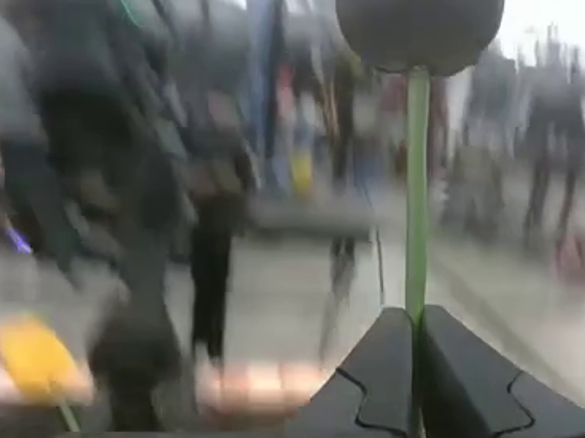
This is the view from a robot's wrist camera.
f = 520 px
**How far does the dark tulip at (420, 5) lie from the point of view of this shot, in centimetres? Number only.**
9.7

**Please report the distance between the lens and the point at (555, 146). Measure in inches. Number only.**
160.2

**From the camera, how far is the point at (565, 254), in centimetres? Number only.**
380.1

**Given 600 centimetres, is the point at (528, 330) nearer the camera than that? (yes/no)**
Yes

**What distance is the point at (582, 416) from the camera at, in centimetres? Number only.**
5.7

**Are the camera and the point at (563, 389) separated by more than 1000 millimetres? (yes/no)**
Yes

